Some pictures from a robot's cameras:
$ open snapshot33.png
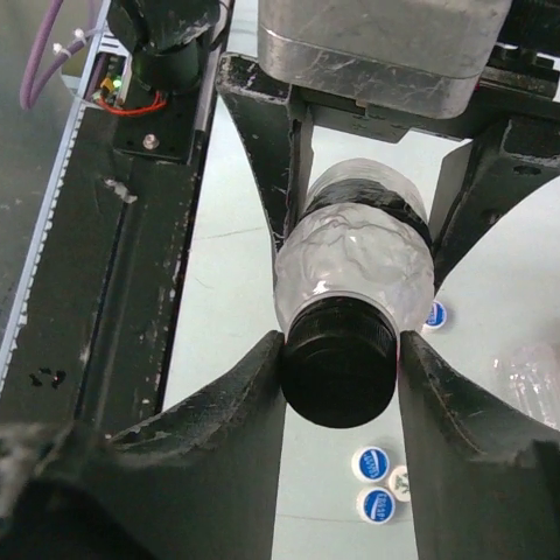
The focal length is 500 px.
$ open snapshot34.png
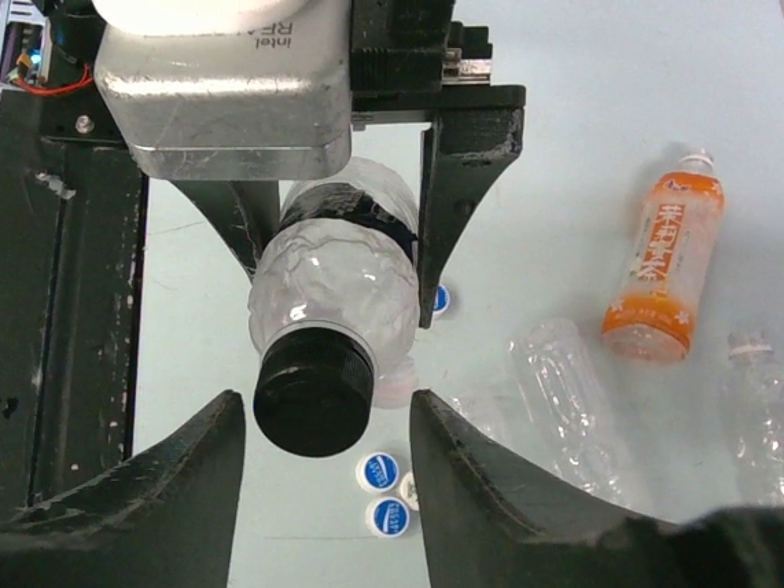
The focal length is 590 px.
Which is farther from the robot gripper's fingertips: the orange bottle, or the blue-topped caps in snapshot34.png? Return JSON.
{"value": "orange bottle"}
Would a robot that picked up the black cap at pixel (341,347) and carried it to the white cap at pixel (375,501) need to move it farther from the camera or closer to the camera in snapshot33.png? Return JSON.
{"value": "farther"}
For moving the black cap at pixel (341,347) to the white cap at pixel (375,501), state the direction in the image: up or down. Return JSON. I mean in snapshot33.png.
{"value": "down"}
